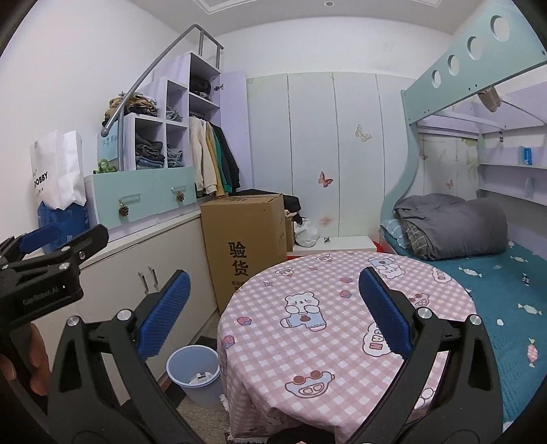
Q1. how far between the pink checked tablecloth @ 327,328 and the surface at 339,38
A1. roughly 7.1 feet

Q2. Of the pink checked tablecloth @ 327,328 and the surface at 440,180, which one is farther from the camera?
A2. the surface at 440,180

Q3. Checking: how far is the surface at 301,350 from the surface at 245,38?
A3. roughly 7.8 feet

